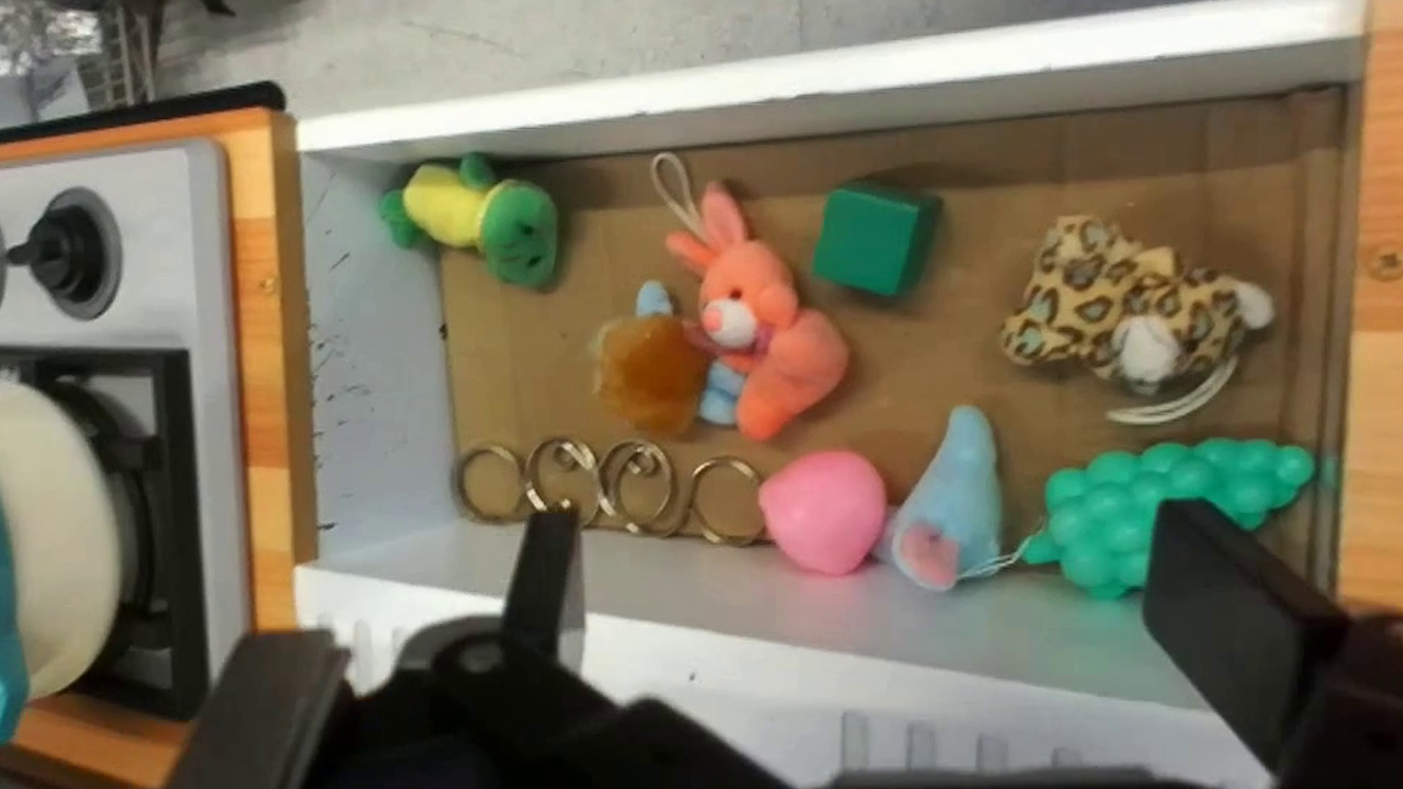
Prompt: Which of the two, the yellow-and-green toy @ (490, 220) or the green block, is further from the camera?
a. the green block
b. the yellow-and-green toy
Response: b

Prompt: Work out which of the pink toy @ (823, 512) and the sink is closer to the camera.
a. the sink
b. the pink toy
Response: a

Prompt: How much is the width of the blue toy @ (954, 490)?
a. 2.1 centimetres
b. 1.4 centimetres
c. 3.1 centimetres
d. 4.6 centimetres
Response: c

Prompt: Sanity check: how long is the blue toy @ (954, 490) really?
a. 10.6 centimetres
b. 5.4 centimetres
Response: b

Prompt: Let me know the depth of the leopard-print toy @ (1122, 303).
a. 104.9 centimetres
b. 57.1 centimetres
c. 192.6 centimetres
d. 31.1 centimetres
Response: d

